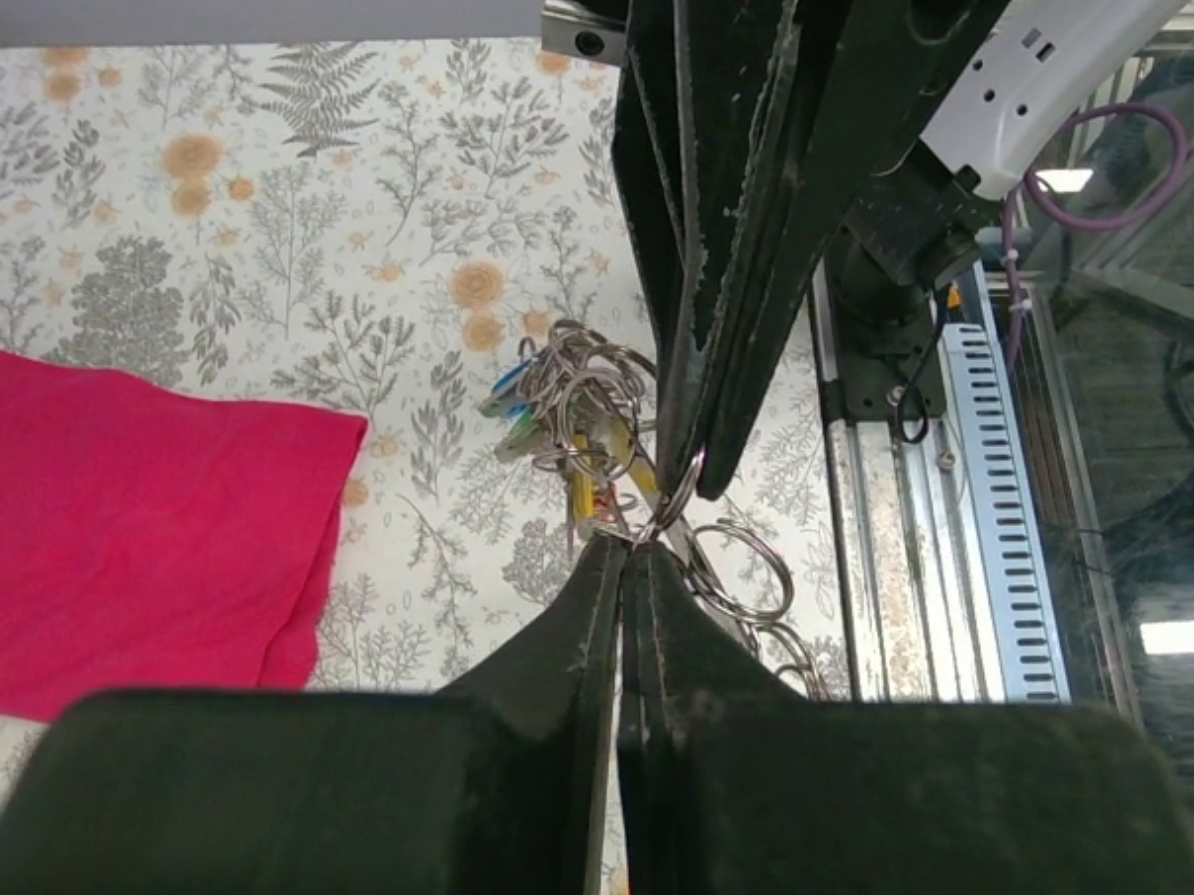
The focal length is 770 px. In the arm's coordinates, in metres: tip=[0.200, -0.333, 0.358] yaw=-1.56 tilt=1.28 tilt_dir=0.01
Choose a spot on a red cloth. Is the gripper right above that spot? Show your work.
Red cloth: at (169, 520)
Where the gripper would land: (630, 711)
Gap right in the image ≈ -0.293 m
Gap up in the image ≈ 0.113 m
Image right, in the arm's axes = (cos(yaw), sin(yaw)) = (cos(-1.56), sin(-1.56)) = (0.011, -1.000)
Image up, in the arm's axes = (-sin(yaw), cos(yaw)) = (1.000, 0.011)
Move = gap right * image right + gap up * image up = -0.293 * (0.011, -1.000) + 0.113 * (1.000, 0.011) = (0.110, 0.294) m
Target = tip + move = (0.200, -0.333) + (0.110, 0.294) = (0.310, -0.039) m
Length of the move = sqrt(0.110^2 + 0.294^2) = 0.314 m
Lined up (within 0.02 m)? 0.314 >= 0.02, so no
